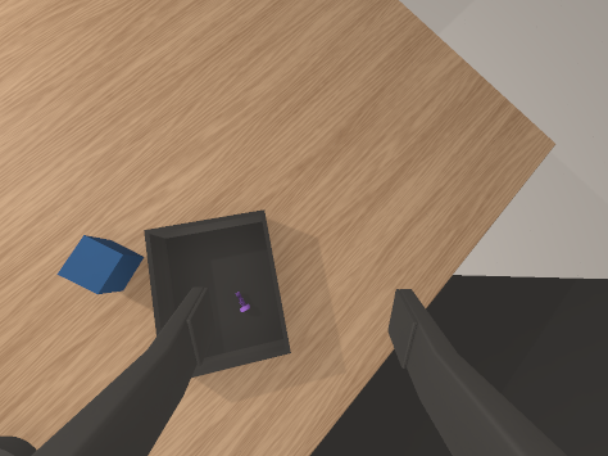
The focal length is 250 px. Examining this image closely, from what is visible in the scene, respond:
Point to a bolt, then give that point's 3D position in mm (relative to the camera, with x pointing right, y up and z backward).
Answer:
(241,302), at (-72, -86, -291)

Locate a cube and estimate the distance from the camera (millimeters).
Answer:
[100,265], 249 millimeters

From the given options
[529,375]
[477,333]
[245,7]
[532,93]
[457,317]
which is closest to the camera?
[245,7]

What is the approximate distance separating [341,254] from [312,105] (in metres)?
0.209

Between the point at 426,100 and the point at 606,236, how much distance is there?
59.09 inches

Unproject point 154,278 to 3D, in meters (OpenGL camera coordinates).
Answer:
(-0.151, -0.050, -0.253)

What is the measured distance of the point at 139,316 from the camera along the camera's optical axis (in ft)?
0.935

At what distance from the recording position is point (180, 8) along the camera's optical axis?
0.355 metres

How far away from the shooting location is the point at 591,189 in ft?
4.085

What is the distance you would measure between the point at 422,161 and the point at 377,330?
23.8 cm

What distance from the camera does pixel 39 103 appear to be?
12.21 inches

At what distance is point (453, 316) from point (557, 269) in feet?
2.581

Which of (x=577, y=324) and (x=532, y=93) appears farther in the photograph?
(x=532, y=93)

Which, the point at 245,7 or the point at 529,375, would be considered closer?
the point at 245,7

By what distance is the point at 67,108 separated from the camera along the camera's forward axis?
1.028 feet

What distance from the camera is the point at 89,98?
0.319 m

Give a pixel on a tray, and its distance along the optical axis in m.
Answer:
(226,276), 0.301 m

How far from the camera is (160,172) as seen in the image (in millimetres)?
314

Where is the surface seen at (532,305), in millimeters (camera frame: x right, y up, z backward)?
(525, -177, -593)

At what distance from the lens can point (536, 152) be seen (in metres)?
0.387
